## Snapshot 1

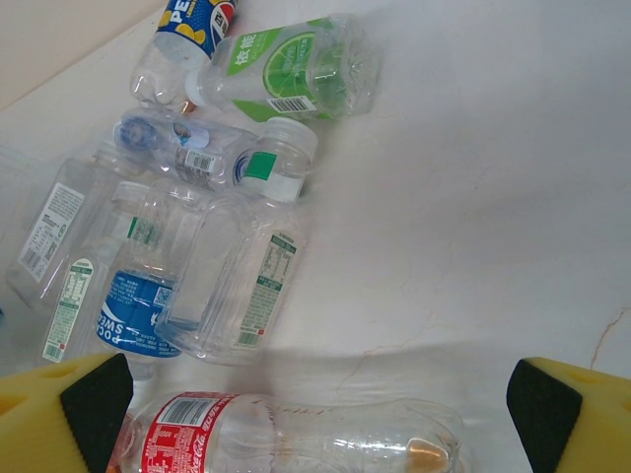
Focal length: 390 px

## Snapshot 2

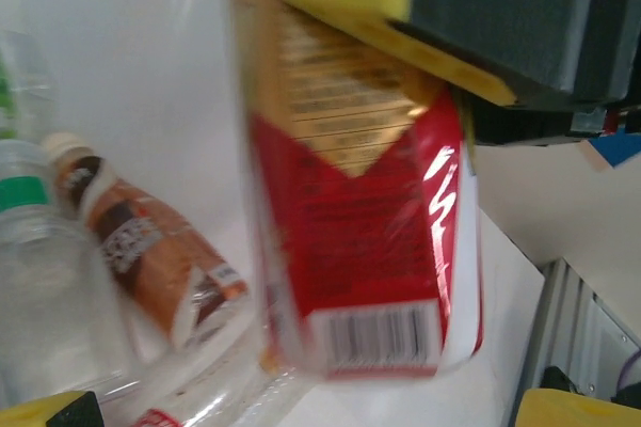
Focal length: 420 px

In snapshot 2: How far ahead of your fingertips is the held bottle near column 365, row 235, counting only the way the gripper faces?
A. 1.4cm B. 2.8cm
B.
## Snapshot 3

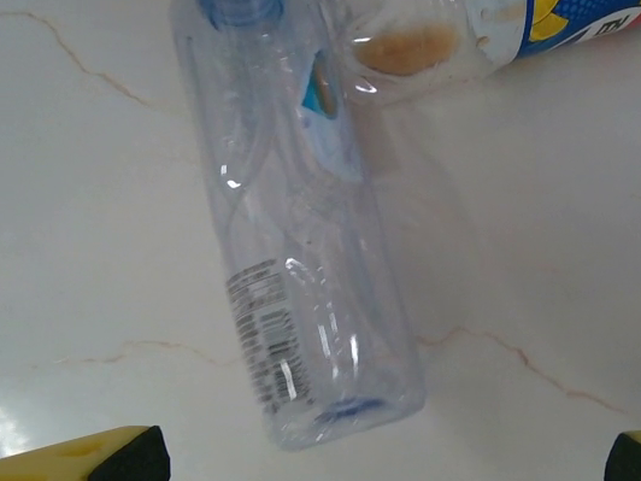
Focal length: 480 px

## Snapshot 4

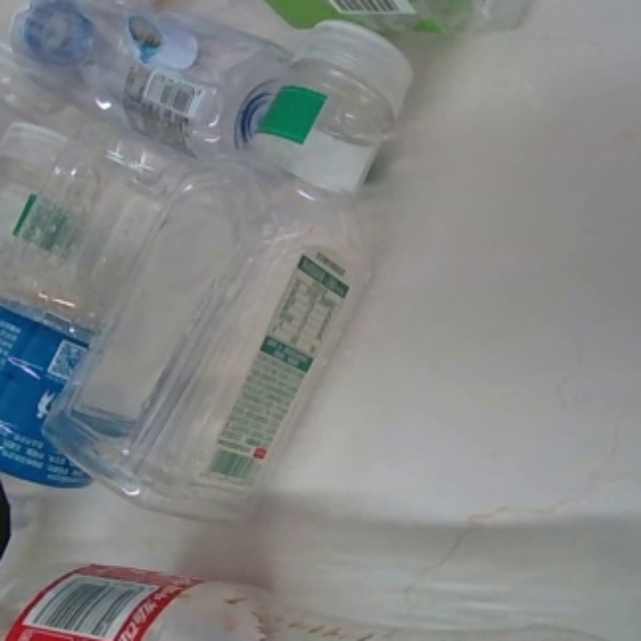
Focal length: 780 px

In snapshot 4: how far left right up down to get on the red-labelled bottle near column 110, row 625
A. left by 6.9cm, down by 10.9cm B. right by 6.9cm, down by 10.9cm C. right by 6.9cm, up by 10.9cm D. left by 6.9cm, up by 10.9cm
A.
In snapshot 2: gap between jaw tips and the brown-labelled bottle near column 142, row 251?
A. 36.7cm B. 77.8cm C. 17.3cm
C.
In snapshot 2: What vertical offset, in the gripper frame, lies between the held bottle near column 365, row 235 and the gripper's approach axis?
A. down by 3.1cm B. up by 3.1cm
B.
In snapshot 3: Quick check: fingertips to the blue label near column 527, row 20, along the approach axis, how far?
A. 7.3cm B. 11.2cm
B.
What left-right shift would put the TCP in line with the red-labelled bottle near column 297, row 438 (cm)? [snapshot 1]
left by 1.2cm
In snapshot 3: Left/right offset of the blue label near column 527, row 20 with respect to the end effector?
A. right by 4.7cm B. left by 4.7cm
A.
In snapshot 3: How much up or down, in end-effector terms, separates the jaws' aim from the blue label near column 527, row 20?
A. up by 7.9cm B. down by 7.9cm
A.
